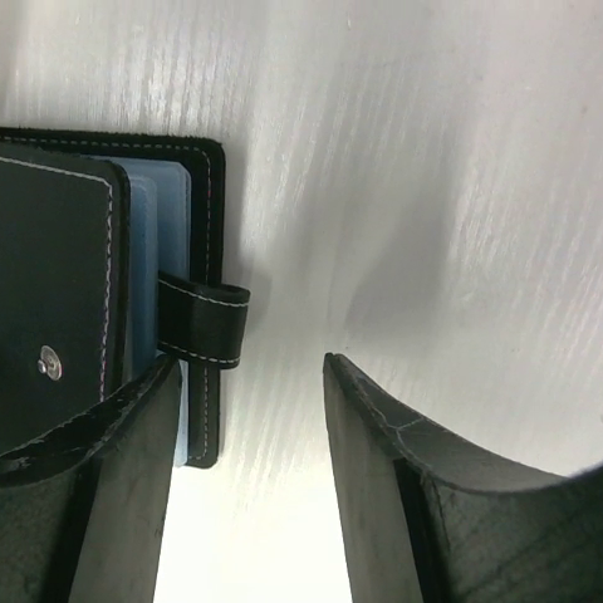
how far is the hand from the card holder at column 37, row 187 at the finger tips
a. 1.4 in
b. 5.4 in
c. 2.7 in
Answer:
c.
